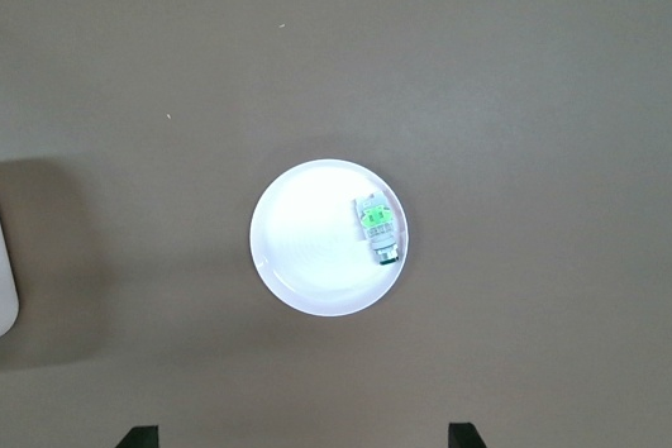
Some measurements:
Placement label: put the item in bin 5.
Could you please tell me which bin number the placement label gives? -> The label gives bin 5.
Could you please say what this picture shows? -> The picture shows a round white plate holding a small grey and bright green object, seen from above on a plain brownish-grey surface, with dark gripper tips at the bottom edge.
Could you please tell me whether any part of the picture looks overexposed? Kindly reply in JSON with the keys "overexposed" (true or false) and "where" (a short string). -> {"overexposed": true, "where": "the inside of the round white dish"}
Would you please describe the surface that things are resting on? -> It is a plain, smooth-looking, brownish-grey surface.
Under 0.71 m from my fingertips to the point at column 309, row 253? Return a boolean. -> True
